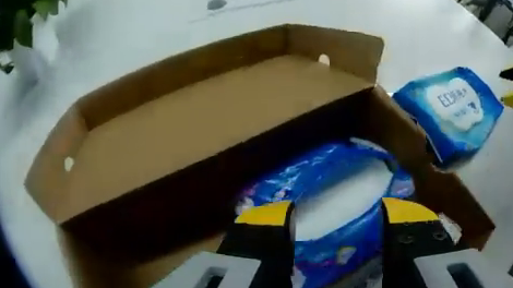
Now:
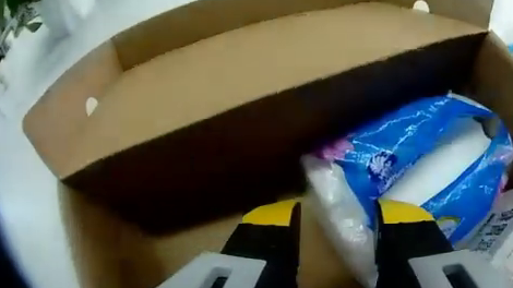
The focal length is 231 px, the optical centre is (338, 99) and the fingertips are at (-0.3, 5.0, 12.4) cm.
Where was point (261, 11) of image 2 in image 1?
[193, 74]
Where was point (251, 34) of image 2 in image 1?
[190, 94]
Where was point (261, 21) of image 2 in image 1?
[194, 82]
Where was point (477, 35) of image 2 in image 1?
[363, 91]
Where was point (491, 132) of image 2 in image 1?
[394, 169]
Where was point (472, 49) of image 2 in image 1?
[364, 101]
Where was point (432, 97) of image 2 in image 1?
[336, 142]
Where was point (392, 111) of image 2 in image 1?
[302, 157]
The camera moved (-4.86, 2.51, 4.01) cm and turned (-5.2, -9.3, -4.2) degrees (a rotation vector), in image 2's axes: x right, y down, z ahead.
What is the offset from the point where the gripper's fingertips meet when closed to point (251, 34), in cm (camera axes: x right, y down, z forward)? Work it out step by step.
In image 1: (190, 94)
Lens distortion: too large to triangulate
Estimated depth ≈ 17.2 cm
Right of the camera ≈ -7.0 cm
Down from the camera ≈ -5.3 cm
From the fingertips = (right, down, depth) - fingertips = (-7.0, -5.3, 17.2) - (-0.3, 5.0, 12.4) = (-6.7, -10.3, 4.8) cm
If I closed now, would that point be between the fingertips? no
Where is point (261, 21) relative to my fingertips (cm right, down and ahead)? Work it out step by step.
In image 1: (194, 82)
Lens distortion: too large to triangulate
Estimated depth ≈ 20.9 cm
Right of the camera ≈ -7.6 cm
Down from the camera ≈ -7.7 cm
From the fingertips = (right, down, depth) - fingertips = (-7.6, -7.7, 20.9) - (-0.3, 5.0, 12.4) = (-7.3, -12.7, 8.5) cm
If I closed now, would that point be between the fingertips? no
